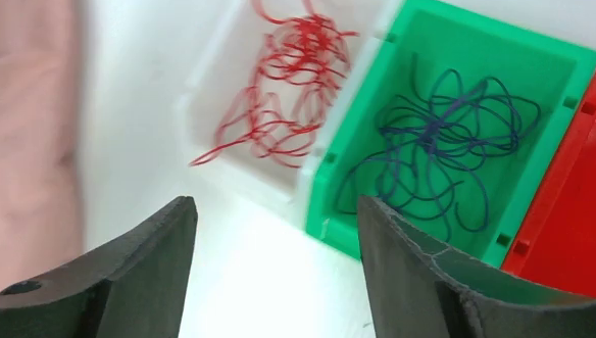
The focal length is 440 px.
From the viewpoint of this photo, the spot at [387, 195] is 34.6cm away.
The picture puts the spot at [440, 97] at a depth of 33.8cm.
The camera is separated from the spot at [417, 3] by 29.2cm.
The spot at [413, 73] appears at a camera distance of 32.5cm.
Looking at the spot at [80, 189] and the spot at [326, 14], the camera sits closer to the spot at [326, 14].
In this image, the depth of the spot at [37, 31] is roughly 45.0cm.
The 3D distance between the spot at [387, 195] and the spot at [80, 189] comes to 29.6cm.
